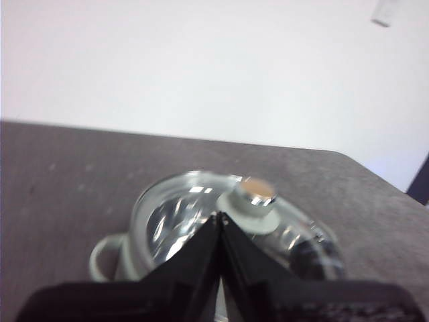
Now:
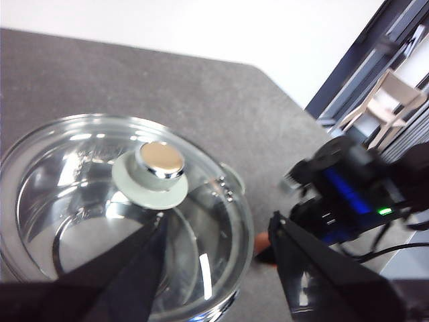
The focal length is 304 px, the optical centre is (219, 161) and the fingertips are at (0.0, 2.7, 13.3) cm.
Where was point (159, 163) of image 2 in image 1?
[254, 192]
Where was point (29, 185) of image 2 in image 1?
[156, 221]
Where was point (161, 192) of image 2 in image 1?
[257, 219]
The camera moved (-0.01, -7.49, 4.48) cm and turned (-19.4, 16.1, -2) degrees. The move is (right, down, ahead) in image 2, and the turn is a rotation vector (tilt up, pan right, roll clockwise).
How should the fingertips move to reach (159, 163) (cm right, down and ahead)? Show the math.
In image 1: (254, 192)
Lens distortion: small
Without the rotation = (254, 192) rotated by (19.4, -16.1, 2) degrees = (168, 86)
Parallax in y = 86 − 163 = -77 px
Pixels from centre = 86 − 161 = -75 px
Depth = (focal length × move down − pixels from centre × move ahead) / parallax = (304 × (-7.49) − (-75) × 4.48) / (-77) = (-2276.96 − (-336)) / (-77) = -1940.96 / (-77) = 25.2 cm
Right of the camera = (x − centre x) × depth / focal length = (159 − 219) × 25.2 / 304 = -5.0 cm
Down from the camera = (y − centre y) × depth / focal length = (163 − 161) × 25.2 / 304 = 0.2 cm
Offset = (right, down, depth) − fingertips = (-5.0, 0.2, 25.2) − (0.0, 2.7, 13.3) = (-5.0, -2.5, 11.9) cm
Would closing now pinch that exact spot? no
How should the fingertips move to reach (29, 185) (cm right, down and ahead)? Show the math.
In image 1: (156, 221)
Lens distortion: small
Without the rotation = (156, 221) rotated by (19.4, -16.1, 2) degrees = (58, 113)
Parallax in y = 113 − 185 = -72 px
Pixels from centre = 113 − 161 = -48 px
Depth = (focal length × move down − pixels from centre × move ahead) / parallax = (304 × (-7.49) − (-48) × 4.48) / (-72) = (-2276.96 − (-215.04)) / (-72) = -2061.92 / (-72) = 28.6 cm
Right of the camera ≈ -17.7 cm
Down from the camera ≈ 2.3 cm
Offset = (right, down, depth) − fingertips = (-17.7, 2.3, 28.6) − (0.0, 2.7, 13.3) = (-17.7, -0.4, 15.3) cm
Would closing now pinch that exact spot? no
